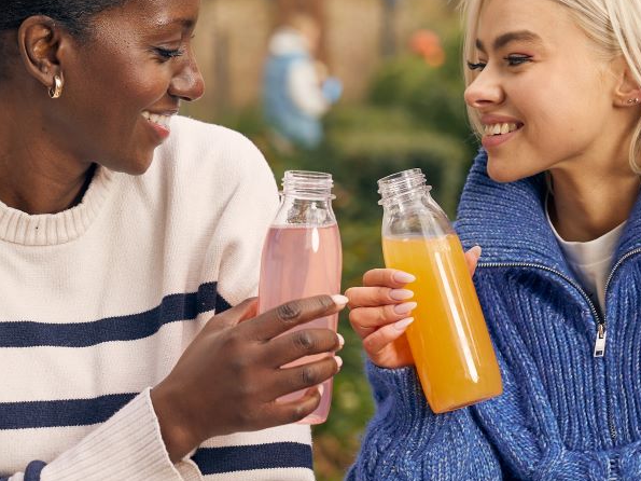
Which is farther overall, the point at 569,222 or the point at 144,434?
the point at 569,222

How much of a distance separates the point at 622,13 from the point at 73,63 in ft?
2.81

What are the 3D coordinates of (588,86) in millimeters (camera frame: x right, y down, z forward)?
(423, -242, 2500)

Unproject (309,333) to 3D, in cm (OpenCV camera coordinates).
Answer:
(-1, 12, 207)

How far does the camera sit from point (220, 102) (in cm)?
2065

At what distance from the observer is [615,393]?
248 centimetres

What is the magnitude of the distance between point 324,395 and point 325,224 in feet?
0.82

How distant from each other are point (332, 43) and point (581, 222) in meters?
19.3

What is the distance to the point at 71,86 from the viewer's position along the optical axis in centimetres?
236

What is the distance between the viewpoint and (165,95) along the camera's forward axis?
7.75 ft

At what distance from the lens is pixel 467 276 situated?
7.97ft

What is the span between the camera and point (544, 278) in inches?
101

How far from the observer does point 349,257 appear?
20.8ft

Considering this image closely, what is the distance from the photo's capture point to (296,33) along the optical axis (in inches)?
561

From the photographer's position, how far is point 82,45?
7.67 feet

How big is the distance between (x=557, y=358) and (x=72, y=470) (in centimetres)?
80

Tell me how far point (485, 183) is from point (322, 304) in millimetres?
673

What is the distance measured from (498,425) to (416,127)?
398 inches

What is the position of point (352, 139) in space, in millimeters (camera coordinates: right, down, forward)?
(221, -689, 10856)
